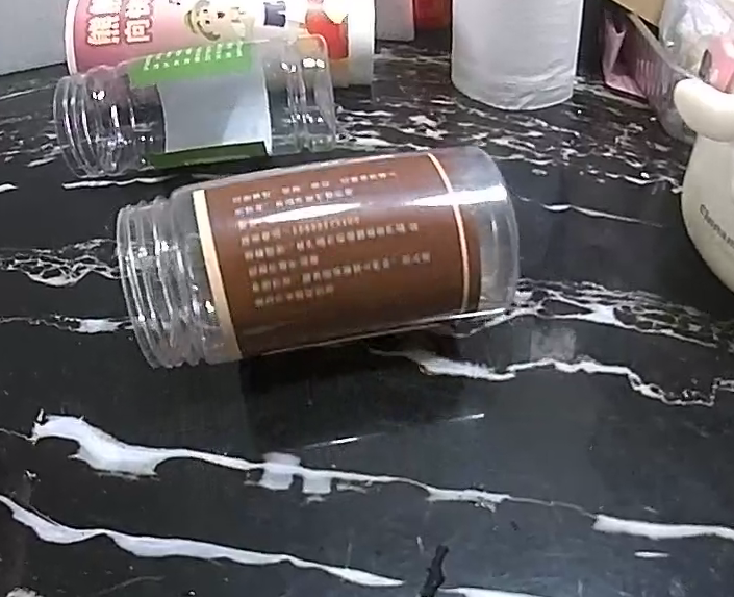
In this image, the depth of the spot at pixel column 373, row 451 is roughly 198 mm.
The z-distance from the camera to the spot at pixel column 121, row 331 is 237 mm.
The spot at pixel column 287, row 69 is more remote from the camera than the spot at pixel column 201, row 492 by 96 mm.
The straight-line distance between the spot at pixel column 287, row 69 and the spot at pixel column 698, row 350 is 209 mm.
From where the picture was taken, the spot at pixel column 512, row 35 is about 331 mm away.
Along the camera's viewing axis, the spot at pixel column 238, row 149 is 306 mm out.
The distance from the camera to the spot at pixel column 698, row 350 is 233 mm.
